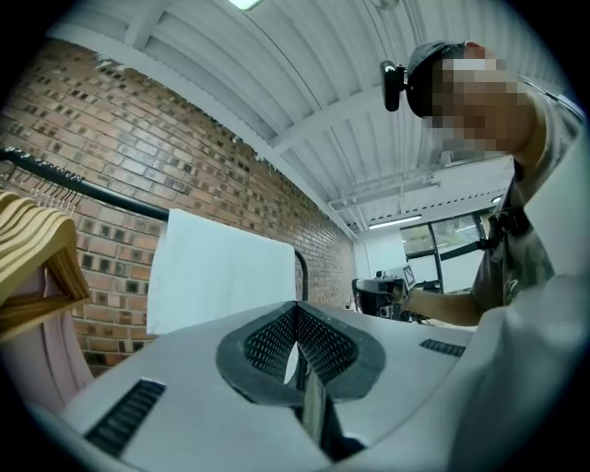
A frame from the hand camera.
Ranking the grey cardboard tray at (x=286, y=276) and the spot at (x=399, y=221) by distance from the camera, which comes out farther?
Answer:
no grey cardboard tray in view
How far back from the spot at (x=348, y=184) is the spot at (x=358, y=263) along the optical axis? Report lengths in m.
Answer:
1.37
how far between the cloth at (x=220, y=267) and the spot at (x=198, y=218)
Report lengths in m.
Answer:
0.12
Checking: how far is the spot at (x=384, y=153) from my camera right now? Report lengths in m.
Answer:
1.54
